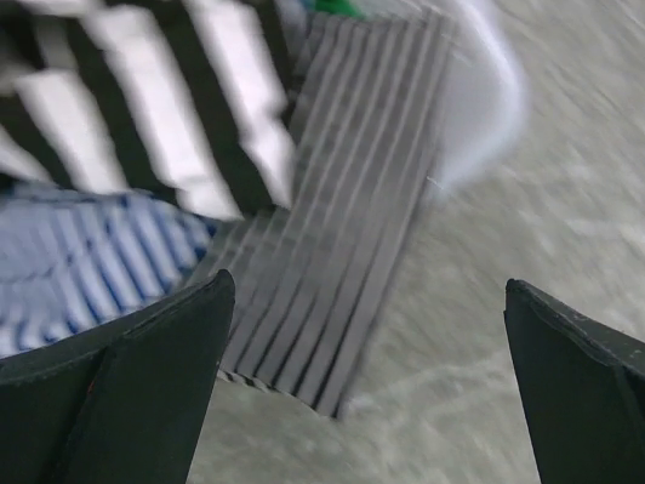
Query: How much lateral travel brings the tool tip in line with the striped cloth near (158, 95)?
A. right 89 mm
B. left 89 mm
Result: B
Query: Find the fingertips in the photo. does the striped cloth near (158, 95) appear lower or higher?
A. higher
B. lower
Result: A
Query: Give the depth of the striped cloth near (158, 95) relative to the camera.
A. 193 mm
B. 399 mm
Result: A
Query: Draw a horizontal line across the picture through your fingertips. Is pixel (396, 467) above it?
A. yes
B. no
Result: B
